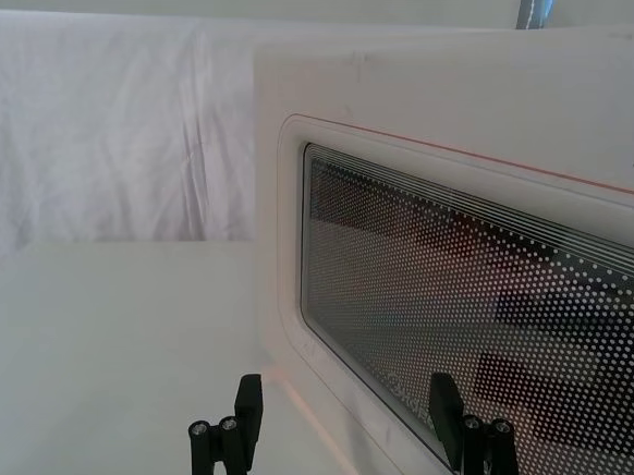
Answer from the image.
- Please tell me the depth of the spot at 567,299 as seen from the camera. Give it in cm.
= 14
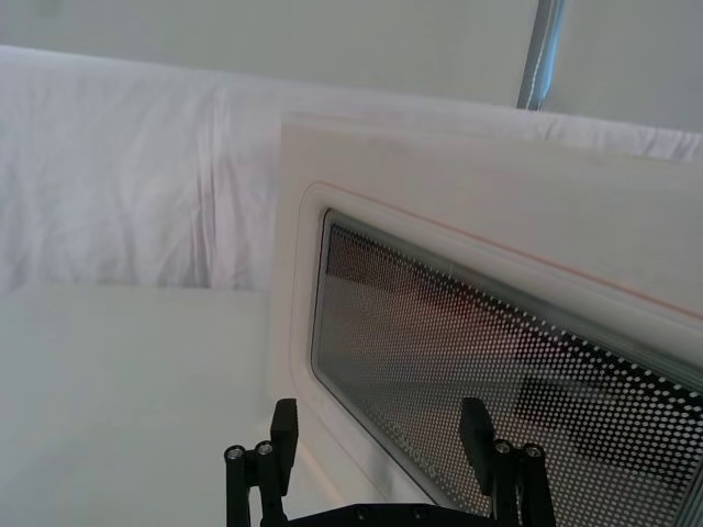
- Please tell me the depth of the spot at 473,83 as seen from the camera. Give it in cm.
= 93
